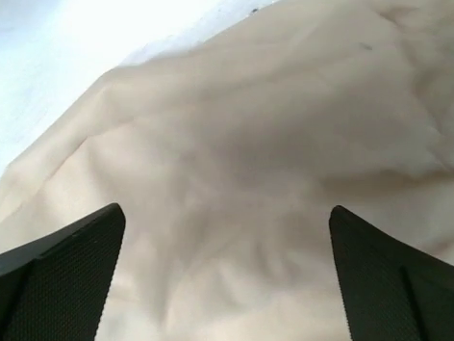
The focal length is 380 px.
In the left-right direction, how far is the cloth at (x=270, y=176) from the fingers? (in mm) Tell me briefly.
21 mm to the right or so.

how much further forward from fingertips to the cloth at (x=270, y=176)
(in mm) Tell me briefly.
Around 44 mm to go.

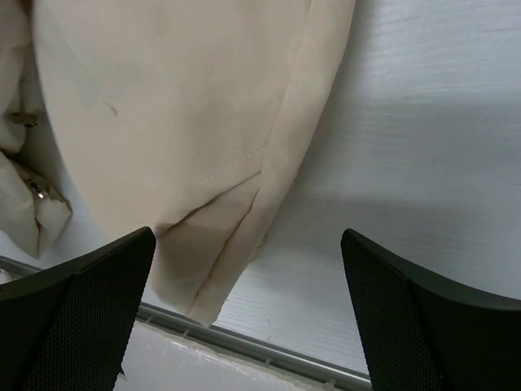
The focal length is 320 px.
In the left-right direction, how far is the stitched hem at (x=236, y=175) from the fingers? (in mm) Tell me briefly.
6 mm to the left or so.

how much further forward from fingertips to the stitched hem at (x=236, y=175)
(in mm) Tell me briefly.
Around 29 mm to go.

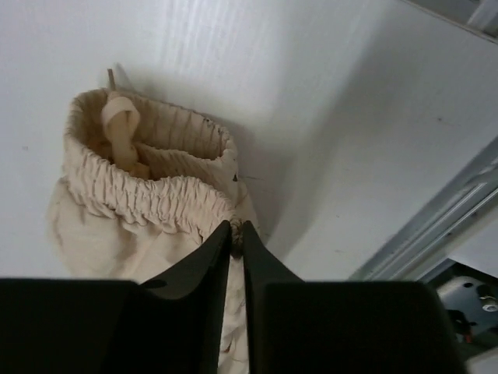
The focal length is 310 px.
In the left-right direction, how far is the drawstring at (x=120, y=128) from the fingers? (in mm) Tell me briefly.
69 mm to the left or so.

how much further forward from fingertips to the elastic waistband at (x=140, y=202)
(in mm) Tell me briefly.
Around 23 mm to go.

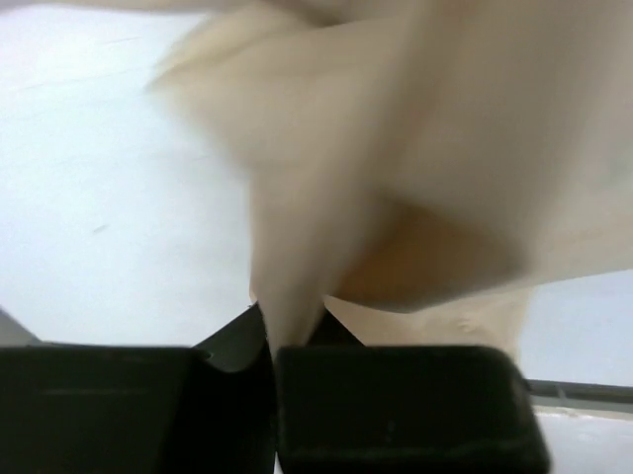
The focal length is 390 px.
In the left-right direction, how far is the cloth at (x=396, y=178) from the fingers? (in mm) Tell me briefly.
39 mm to the right or so.

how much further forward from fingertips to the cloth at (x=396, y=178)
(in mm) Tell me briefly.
Around 35 mm to go.

